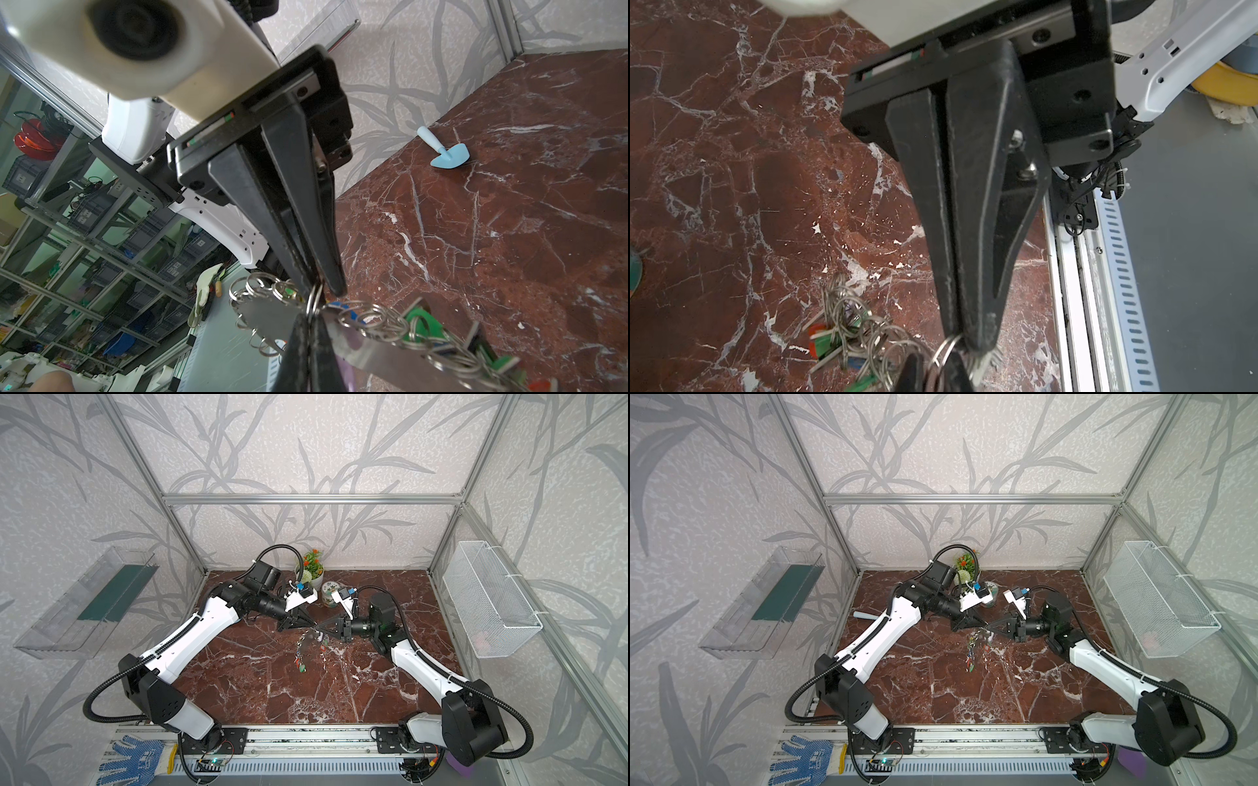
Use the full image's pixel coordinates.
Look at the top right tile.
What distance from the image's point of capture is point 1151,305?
0.44m

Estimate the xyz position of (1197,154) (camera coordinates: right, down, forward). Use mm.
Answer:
(479, -74, 604)

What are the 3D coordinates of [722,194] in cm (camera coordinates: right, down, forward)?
(-26.8, -0.1, 36.9)

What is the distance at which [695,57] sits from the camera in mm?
442

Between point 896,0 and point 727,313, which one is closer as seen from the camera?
point 896,0

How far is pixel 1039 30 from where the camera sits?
0.10 m

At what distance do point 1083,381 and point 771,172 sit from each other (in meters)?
0.45

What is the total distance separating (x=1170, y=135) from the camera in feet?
2.00

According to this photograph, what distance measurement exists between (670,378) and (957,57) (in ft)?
1.25

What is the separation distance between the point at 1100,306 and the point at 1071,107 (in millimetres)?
378

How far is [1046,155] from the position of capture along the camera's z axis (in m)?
0.13

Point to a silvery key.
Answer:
[990, 361]

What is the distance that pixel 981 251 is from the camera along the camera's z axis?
94mm

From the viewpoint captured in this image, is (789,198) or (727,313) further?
(789,198)

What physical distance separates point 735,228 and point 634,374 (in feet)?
0.48

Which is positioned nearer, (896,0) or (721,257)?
(896,0)

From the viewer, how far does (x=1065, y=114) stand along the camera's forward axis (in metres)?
0.12

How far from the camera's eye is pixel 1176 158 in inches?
23.01
